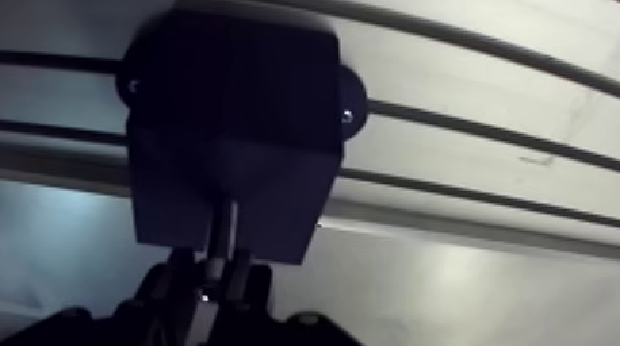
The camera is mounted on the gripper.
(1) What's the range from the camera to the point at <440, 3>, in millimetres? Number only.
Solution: 205
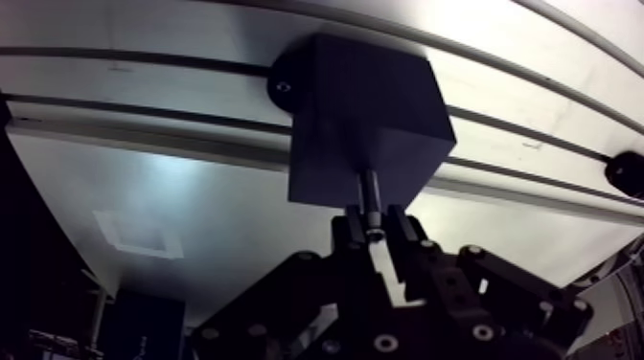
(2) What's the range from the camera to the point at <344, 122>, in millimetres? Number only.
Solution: 168
